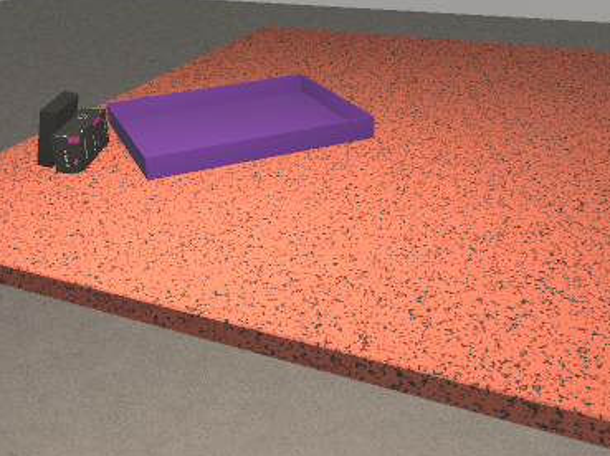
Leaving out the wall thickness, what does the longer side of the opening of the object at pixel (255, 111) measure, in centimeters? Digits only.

34.9

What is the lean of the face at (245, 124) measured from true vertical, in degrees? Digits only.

90

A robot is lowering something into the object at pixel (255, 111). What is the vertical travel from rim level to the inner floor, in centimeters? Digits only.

3.3

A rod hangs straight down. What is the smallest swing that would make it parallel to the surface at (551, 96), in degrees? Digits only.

90

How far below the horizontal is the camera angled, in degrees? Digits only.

28

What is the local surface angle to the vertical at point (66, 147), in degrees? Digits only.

0

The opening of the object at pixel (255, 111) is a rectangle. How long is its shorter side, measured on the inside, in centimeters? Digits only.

26.1

